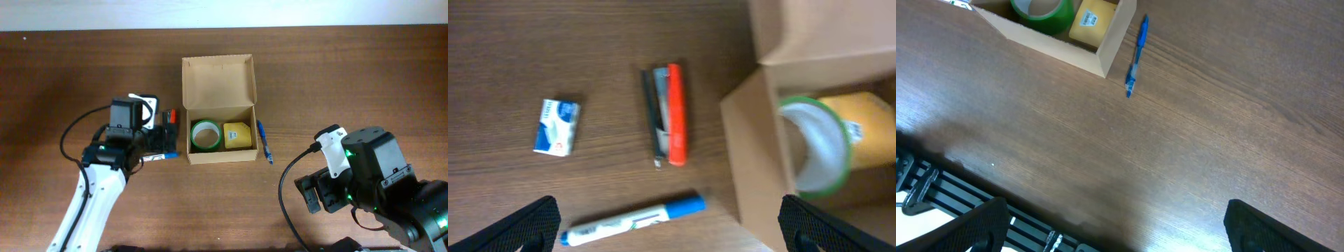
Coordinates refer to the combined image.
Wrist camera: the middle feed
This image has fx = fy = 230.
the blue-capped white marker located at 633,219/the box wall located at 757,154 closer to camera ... The box wall.
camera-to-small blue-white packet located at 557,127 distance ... 22.0 cm.
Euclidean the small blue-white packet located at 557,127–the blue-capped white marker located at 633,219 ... 11.5 cm.
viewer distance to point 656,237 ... 22.7 cm.
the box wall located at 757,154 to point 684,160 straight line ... 6.9 cm.
